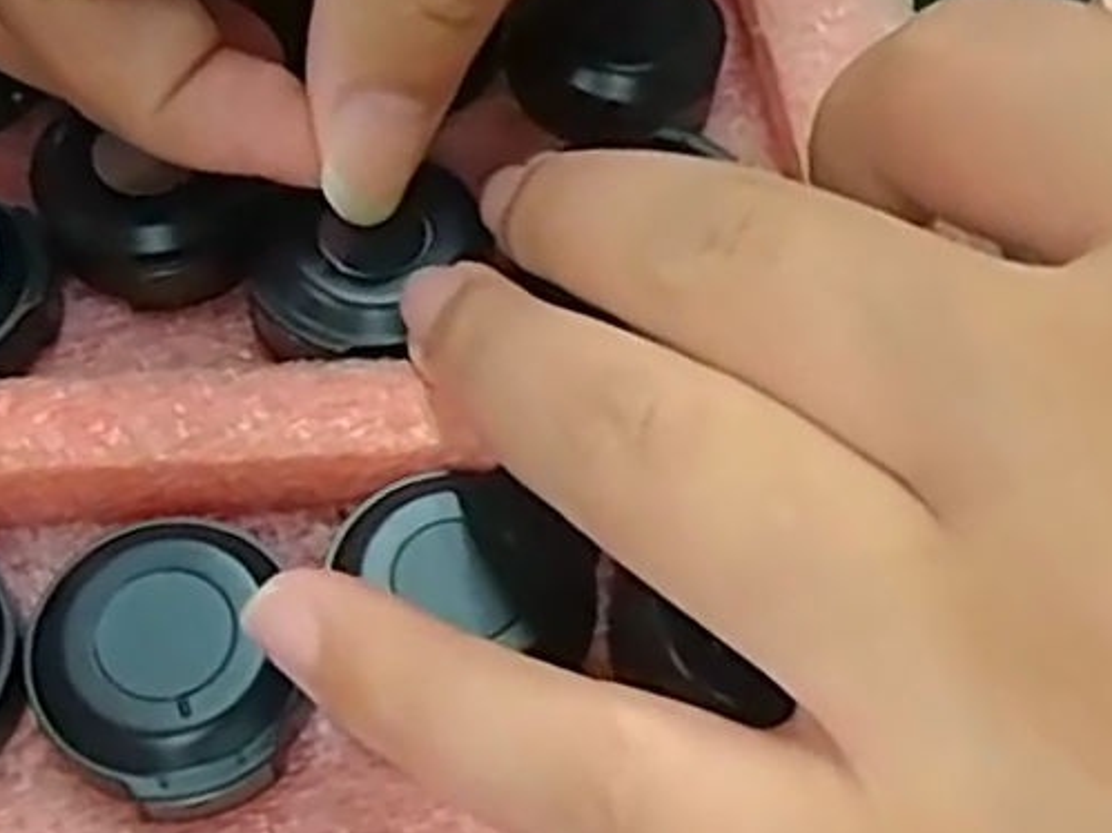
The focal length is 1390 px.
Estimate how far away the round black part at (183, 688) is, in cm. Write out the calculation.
Edge pixels: (166, 520), (166, 820)
Real size ≈ 3.2 cm
Size in the image = 820 - 520 = 300 px
Distance from the camera = focal length × real size / size in the image = 1390 × 3.2 / 300 = 14.8 cm
